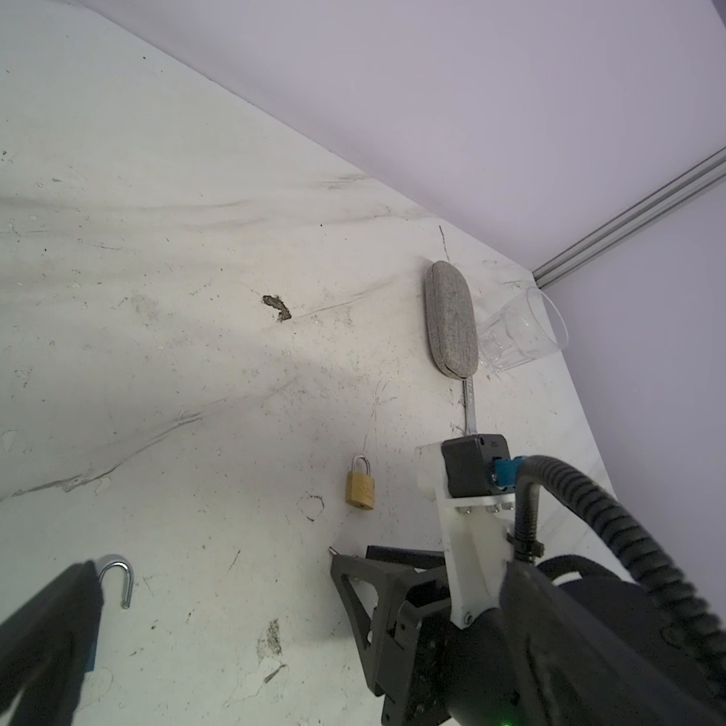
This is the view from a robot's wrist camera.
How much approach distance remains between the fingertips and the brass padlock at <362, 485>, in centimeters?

19.8 cm or so.

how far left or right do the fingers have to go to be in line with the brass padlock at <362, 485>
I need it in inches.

Something like 2.0 in right.

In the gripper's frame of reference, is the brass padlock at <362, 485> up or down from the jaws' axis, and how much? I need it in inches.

Shift 6.1 in down.

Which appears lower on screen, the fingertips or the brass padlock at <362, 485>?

The fingertips are lower in the picture.

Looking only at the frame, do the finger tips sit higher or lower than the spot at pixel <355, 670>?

In the frame, the finger tips appear higher than the spot at pixel <355, 670>.

